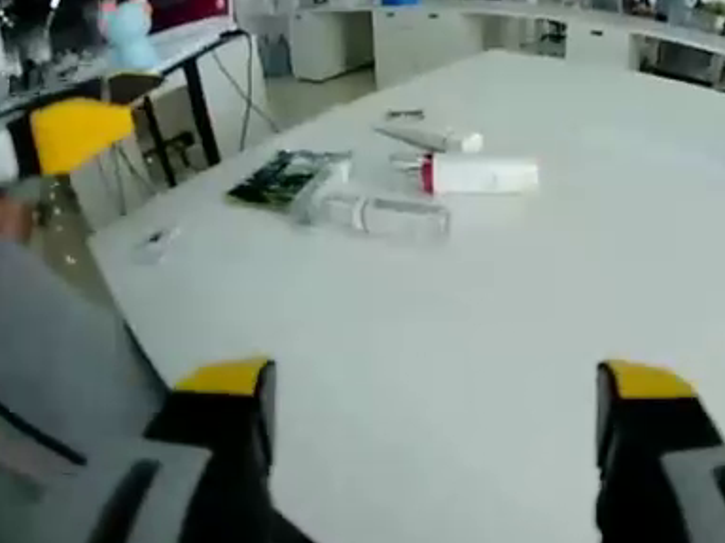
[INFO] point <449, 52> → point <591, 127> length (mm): 2450
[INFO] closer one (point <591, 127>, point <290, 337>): point <290, 337>
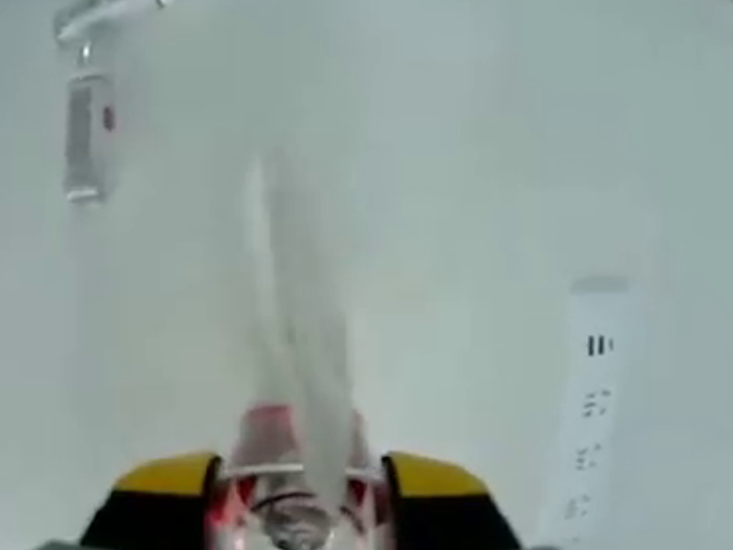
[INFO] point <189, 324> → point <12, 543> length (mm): 268
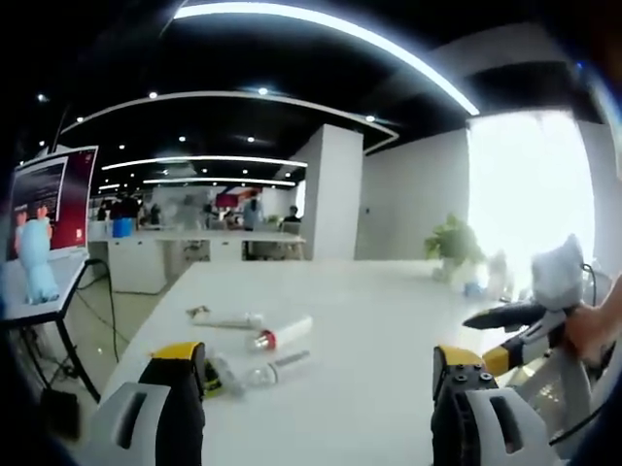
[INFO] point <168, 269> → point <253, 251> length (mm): 1396
